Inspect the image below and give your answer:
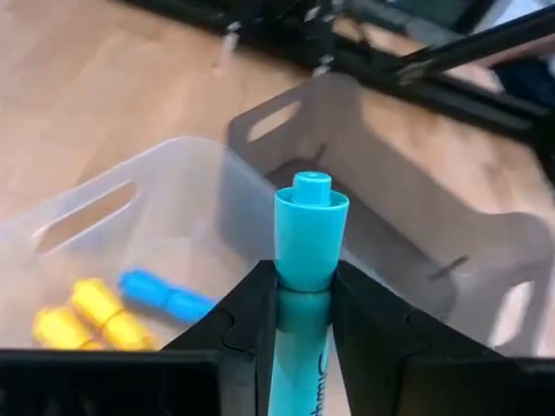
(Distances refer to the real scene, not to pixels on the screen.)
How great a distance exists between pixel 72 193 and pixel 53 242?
0.082 meters

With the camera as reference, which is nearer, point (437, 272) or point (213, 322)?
point (213, 322)

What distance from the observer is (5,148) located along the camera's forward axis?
0.817ft

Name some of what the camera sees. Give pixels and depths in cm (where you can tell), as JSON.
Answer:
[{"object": "clear tray", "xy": [22, 260]}, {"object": "teal marker", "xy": [309, 231], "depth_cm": 9.0}]

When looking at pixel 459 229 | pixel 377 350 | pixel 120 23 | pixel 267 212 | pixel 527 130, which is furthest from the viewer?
pixel 527 130

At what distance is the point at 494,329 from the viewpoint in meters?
0.229

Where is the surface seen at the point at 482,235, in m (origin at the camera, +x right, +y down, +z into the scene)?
(0.153, 0.020, 0.287)

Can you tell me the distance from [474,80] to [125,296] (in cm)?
56.3

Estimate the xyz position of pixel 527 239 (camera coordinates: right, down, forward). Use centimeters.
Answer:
(17.0, 2.2, 26.1)

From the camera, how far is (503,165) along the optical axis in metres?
0.454

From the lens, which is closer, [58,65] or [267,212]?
[267,212]

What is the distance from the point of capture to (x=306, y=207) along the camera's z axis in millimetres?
88

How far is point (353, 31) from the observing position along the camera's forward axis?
47.0cm

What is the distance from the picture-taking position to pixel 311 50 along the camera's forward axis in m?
0.425

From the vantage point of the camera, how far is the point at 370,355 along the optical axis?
6.6 cm

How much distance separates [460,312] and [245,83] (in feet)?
0.938

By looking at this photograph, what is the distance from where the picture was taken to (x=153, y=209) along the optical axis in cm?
22.6

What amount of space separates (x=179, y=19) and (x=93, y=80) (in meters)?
0.149
